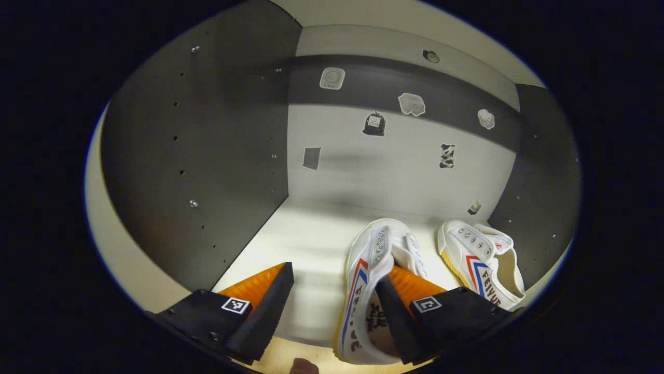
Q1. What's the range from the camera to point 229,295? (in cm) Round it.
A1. 7

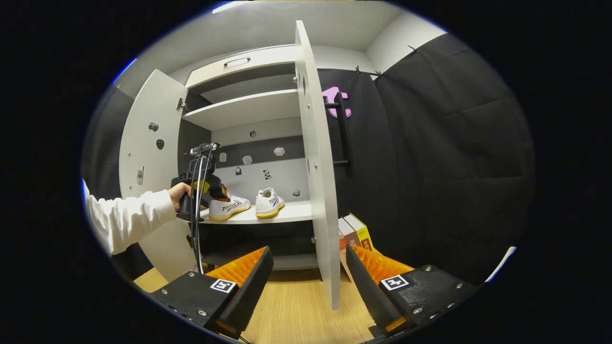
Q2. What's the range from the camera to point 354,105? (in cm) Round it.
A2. 90

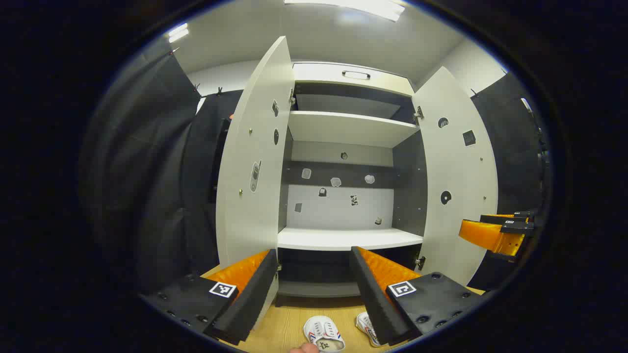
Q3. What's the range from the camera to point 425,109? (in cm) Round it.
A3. 38

